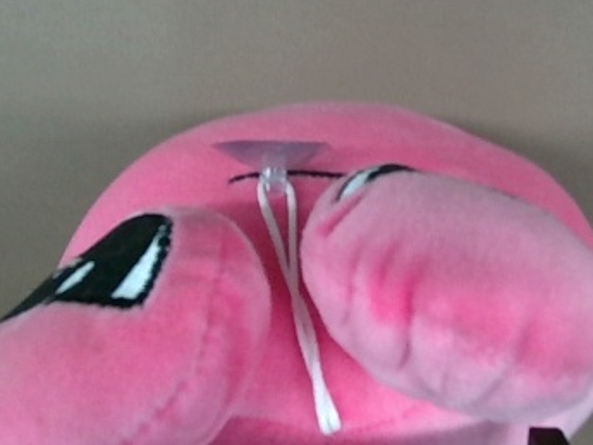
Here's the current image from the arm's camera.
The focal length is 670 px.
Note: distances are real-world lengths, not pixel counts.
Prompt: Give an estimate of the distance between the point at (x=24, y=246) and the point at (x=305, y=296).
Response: 16.4 centimetres

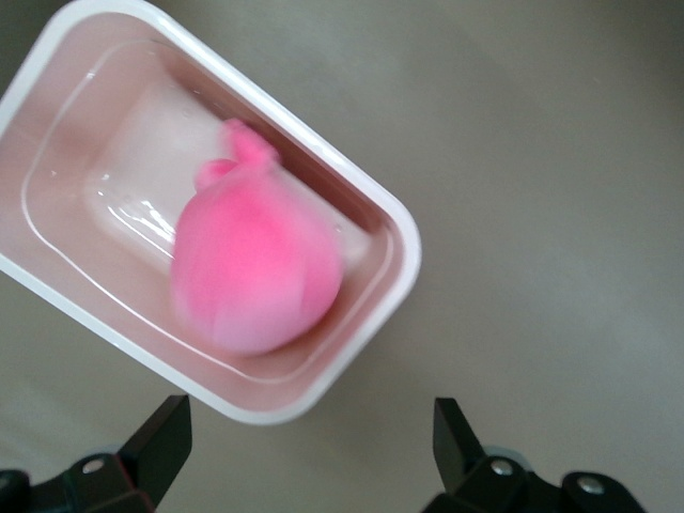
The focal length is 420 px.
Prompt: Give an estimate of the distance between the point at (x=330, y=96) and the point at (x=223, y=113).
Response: 11.6 centimetres

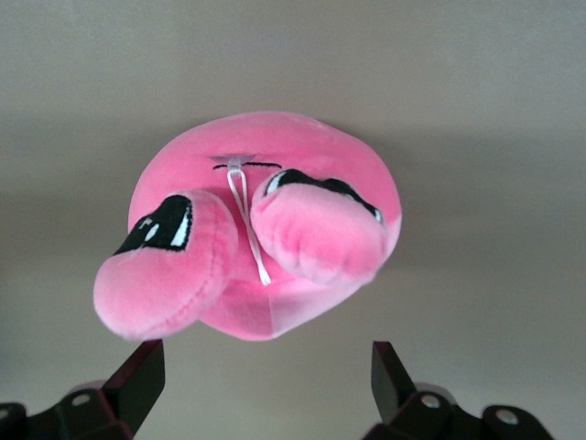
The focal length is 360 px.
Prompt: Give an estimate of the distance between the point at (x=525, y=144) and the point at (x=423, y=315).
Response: 18.6 centimetres

